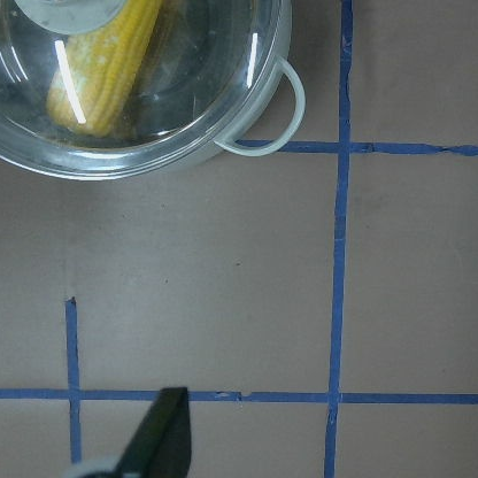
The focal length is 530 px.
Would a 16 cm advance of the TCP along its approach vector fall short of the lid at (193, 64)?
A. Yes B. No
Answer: A. Yes
